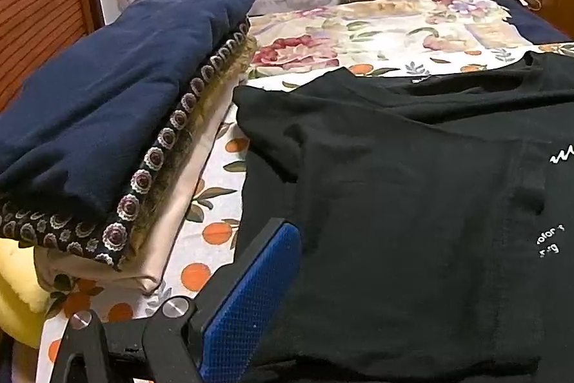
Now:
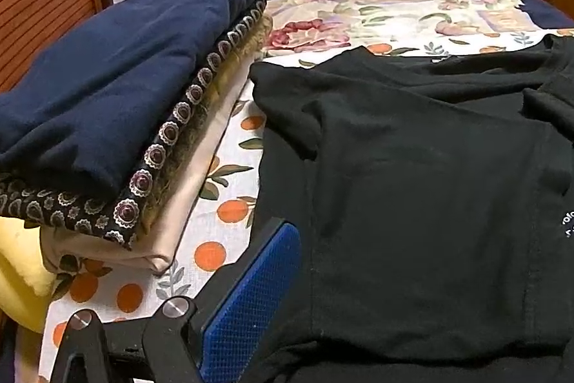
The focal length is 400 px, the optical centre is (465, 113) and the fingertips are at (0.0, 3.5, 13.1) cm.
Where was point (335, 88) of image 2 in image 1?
[314, 110]
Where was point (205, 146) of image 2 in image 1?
[190, 169]
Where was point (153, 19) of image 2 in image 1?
[136, 45]
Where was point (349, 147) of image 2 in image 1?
[327, 169]
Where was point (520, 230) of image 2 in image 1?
[490, 250]
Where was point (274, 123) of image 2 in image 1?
[256, 146]
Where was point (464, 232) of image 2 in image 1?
[435, 252]
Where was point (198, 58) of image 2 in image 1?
[181, 84]
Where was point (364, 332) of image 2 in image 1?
[338, 351]
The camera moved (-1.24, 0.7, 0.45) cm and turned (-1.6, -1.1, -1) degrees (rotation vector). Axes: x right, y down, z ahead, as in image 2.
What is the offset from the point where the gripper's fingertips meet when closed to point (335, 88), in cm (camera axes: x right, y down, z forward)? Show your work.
In image 1: (314, 110)
Lens distortion: too large to triangulate
Estimated depth: about 29.0 cm
Right of the camera: about -9.8 cm
Down from the camera: about -1.9 cm
From the fingertips = (right, down, depth) - fingertips = (-9.8, -1.9, 29.0) - (0.0, 3.5, 13.1) = (-9.8, -5.4, 15.9) cm
Is that point where the fingertips would close? no
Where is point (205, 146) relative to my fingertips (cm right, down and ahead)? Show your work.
In image 1: (190, 169)
Lens distortion: too large to triangulate
Estimated depth: about 22.7 cm
Right of the camera: about -17.5 cm
Down from the camera: about 2.2 cm
From the fingertips = (right, down, depth) - fingertips = (-17.5, 2.2, 22.7) - (0.0, 3.5, 13.1) = (-17.5, -1.3, 9.6) cm
Is that point where the fingertips would close? no
